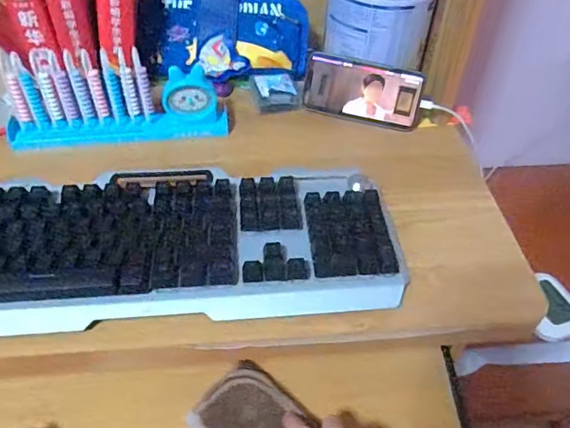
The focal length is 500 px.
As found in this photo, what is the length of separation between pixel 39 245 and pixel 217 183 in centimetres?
16.6

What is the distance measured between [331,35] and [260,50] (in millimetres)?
93

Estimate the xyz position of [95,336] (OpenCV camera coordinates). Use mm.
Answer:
(-161, 104, 430)

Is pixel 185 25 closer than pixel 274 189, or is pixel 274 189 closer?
pixel 274 189

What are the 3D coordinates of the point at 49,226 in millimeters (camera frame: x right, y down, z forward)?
(-207, 11, 450)

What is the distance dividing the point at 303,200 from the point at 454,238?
0.16 meters

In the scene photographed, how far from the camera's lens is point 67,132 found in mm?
596

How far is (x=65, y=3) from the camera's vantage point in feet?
1.85

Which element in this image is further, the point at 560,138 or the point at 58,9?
the point at 560,138

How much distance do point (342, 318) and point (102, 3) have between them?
440 millimetres

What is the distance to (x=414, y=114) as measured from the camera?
614 millimetres

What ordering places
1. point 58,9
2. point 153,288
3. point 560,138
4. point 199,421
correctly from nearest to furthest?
1. point 153,288
2. point 199,421
3. point 58,9
4. point 560,138

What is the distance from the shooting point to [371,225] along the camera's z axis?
462 millimetres

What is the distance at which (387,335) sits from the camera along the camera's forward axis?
0.42 metres

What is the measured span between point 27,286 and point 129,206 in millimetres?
107

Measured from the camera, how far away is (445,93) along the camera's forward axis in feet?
2.02

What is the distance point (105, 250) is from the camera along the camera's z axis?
43.6 cm

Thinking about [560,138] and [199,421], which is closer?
[199,421]

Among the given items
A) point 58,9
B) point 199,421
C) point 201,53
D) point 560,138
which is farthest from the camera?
point 560,138

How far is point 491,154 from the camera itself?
1.03m

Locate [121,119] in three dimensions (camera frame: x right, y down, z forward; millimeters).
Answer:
(-191, -110, 596)

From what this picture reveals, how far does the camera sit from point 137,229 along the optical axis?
1.479ft

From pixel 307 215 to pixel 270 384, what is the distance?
0.18m
